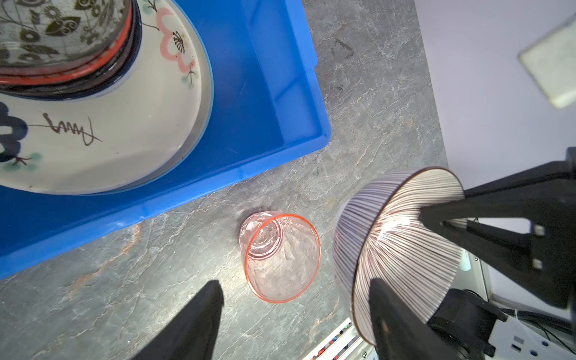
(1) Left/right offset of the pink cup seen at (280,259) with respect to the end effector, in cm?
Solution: About 1.3 cm left.
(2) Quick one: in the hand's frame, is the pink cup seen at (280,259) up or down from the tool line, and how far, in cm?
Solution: Shift 14.9 cm down.
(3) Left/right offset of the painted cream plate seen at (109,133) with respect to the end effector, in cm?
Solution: About 16.8 cm left.
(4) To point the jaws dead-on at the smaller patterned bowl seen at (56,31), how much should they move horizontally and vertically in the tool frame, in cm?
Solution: Go 15.5 cm left and 10.8 cm up.
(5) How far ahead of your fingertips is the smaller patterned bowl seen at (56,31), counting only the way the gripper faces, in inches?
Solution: 4.0 in.
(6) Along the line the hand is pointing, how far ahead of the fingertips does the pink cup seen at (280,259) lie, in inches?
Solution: Approx. 6.2 in.
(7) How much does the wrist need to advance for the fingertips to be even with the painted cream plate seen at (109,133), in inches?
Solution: Something like 4.9 in.
